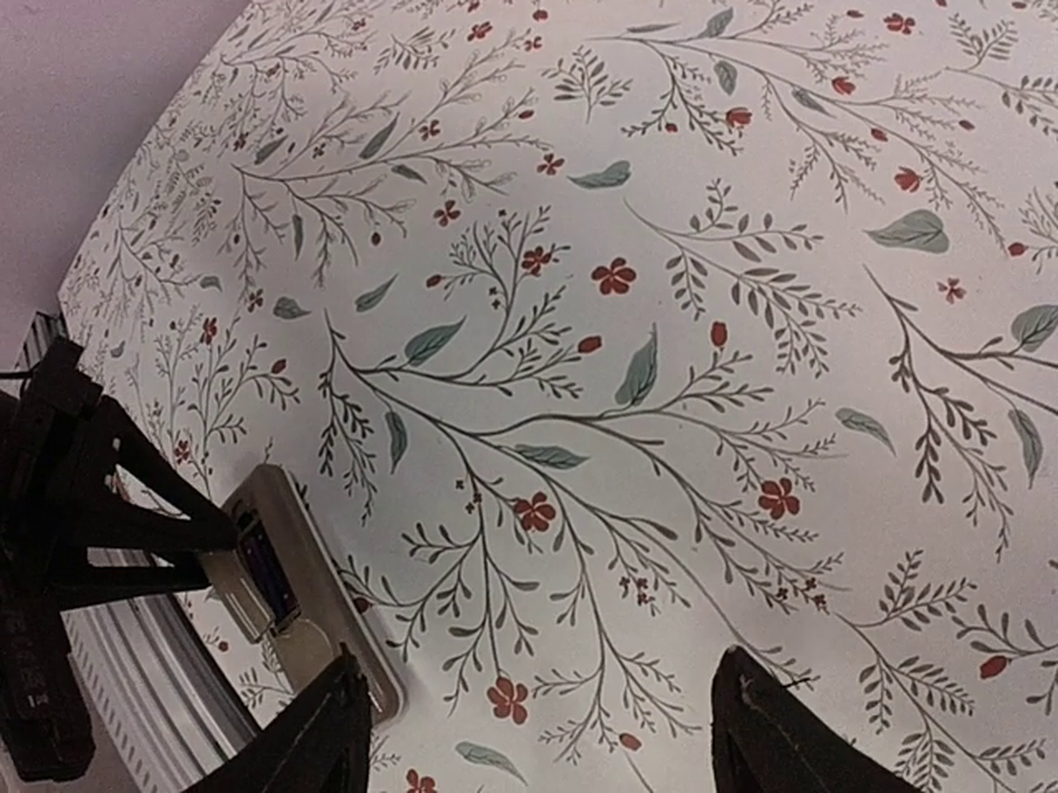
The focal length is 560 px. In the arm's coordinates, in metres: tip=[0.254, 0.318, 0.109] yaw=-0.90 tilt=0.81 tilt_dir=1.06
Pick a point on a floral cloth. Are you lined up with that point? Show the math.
Floral cloth: pixel (633, 321)
Where the gripper would land if it went straight down: (646, 619)
Offset right in the picture ≈ 0.002 m
Offset up in the picture ≈ 0.109 m
Picture right, in the arm's axes = (cos(yaw), sin(yaw)) = (cos(-0.90), sin(-0.90)) = (0.622, -0.783)
Picture up, in the arm's axes = (-sin(yaw), cos(yaw)) = (0.783, 0.622)
Move = offset right * picture right + offset up * picture up = 0.002 * (0.622, -0.783) + 0.109 * (0.783, 0.622) = (0.087, 0.066) m
New position = tip + move = (0.254, 0.318) + (0.087, 0.066) = (0.341, 0.384) m
Length of the move = sqrt(0.087^2 + 0.066^2) = 0.109 m
Lined up (within 0.02 m)? 0.109 >= 0.02, so no
